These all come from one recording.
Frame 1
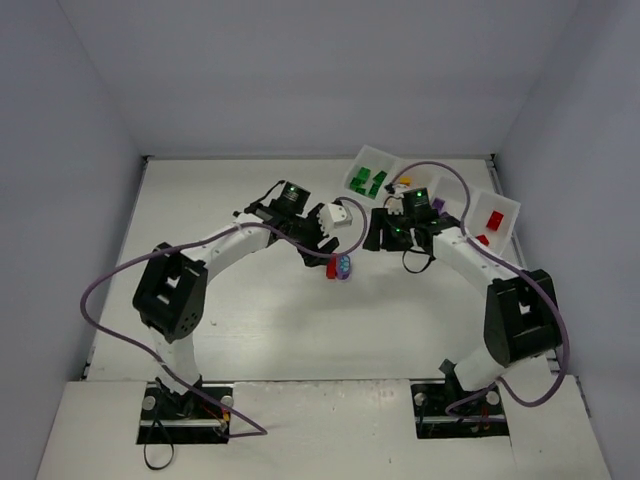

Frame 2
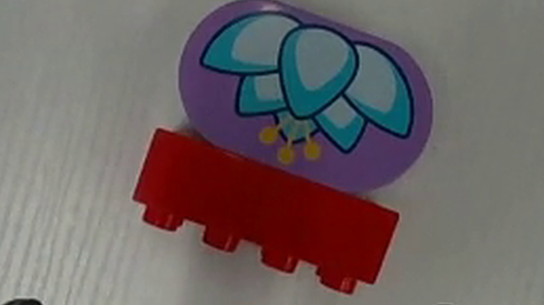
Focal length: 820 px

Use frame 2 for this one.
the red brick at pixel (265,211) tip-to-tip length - 6.4 centimeters.
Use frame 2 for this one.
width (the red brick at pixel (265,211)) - 1.9 centimeters.
